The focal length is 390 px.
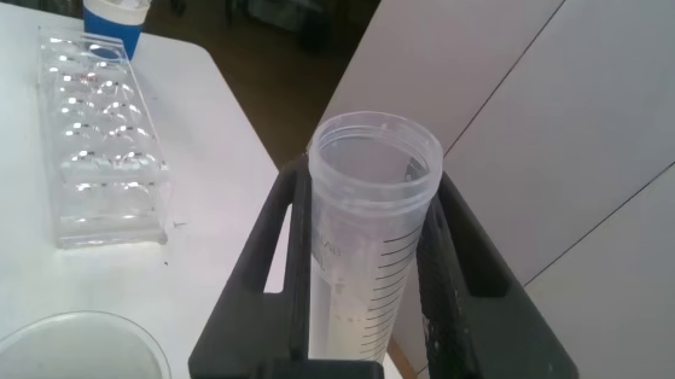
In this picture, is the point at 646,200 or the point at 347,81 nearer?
the point at 646,200

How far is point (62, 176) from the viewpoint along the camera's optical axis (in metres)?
0.28

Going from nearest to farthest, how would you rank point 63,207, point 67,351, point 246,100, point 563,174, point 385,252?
point 385,252
point 67,351
point 63,207
point 563,174
point 246,100

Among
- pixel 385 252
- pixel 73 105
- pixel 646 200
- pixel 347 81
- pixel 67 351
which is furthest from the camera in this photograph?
pixel 347 81

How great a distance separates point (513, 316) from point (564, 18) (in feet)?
3.39

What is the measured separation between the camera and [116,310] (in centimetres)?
28.9

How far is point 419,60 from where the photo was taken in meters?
1.11

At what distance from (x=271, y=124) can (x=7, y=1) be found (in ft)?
3.84

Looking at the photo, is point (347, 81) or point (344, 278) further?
point (347, 81)

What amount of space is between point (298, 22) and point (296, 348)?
11.063ft

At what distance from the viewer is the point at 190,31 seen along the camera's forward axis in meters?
2.53

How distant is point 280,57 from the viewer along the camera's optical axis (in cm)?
288.8

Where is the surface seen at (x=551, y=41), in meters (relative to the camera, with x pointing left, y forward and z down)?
(-0.497, 0.916, -0.344)

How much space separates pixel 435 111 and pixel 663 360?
742 millimetres

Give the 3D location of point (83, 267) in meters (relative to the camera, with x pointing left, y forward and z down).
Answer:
(0.201, 0.303, 0.062)

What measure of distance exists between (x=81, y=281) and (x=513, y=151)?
0.97 meters

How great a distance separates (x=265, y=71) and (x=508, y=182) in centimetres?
197.1

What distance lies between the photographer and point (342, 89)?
127.9 cm

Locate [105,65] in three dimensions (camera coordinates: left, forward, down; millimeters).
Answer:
(242, 400, -129)

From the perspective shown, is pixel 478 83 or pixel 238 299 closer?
pixel 238 299

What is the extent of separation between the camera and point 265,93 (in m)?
2.36

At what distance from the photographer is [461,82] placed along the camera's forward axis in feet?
3.49

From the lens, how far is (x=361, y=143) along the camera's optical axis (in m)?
0.13
